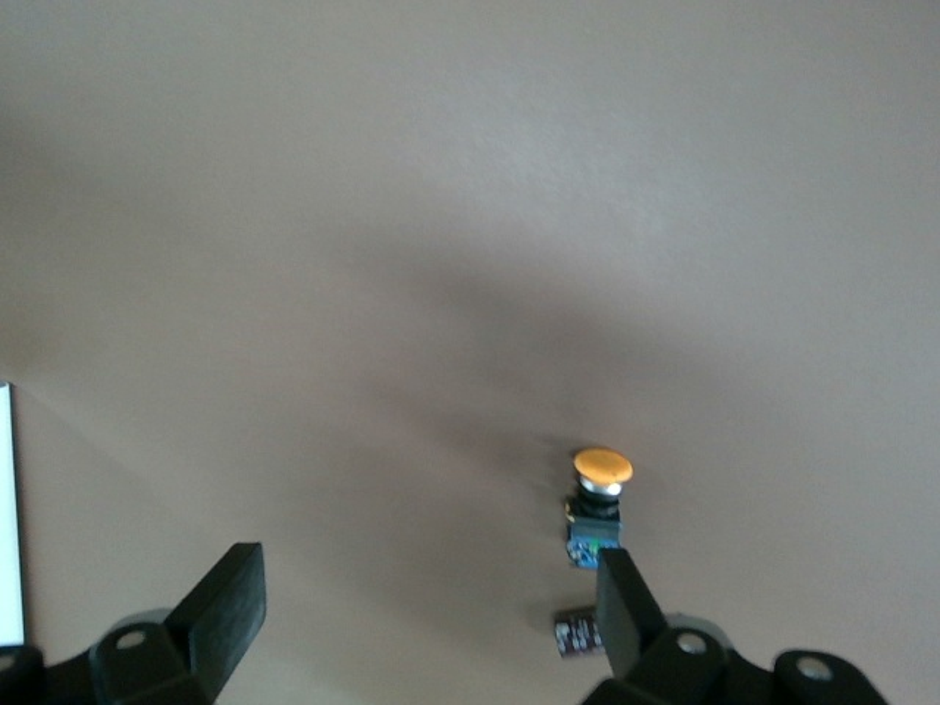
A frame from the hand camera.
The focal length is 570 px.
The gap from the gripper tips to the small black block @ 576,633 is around 30.9 centimetres.
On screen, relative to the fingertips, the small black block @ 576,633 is lower.
